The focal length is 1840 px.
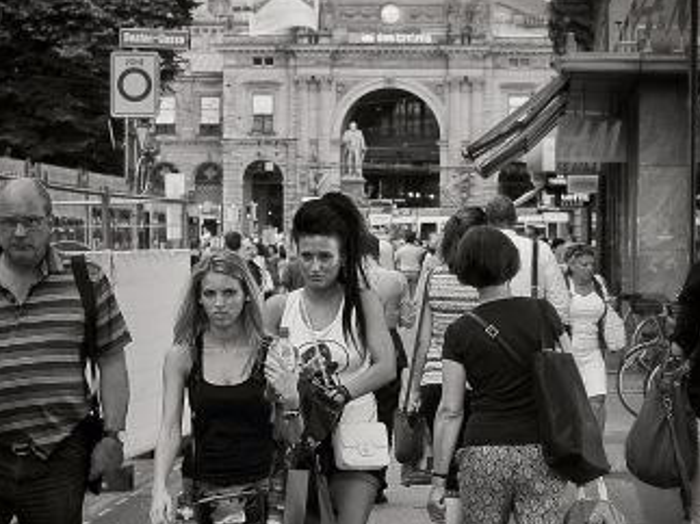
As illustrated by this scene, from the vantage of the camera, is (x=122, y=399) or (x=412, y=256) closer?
(x=122, y=399)

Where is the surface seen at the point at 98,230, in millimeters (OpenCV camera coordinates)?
(-1819, -226, 13459)

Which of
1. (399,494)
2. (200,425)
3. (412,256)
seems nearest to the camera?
(200,425)

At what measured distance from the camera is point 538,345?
6.56 metres

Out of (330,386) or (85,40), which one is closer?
(330,386)

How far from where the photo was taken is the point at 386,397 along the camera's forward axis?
6.55 metres

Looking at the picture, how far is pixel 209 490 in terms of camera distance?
232 inches

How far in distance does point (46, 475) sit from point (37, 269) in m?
0.72

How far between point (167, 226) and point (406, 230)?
3170 cm

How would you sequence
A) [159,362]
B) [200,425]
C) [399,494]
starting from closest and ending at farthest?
[200,425] < [399,494] < [159,362]

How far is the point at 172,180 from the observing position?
34408 mm

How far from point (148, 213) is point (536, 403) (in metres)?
9.10

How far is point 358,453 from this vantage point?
20.7 feet

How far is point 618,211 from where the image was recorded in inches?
1156

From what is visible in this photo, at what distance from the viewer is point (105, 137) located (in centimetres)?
3474

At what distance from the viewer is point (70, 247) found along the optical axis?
39.6ft

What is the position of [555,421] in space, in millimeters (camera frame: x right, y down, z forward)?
(719, 556, 6398)

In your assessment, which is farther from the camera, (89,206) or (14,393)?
(89,206)

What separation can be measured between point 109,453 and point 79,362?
33cm

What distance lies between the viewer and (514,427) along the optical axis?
651 centimetres

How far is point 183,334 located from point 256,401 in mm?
343

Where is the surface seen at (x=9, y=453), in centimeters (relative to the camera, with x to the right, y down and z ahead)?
(-116, 66, 633)

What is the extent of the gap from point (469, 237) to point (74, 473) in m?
1.64
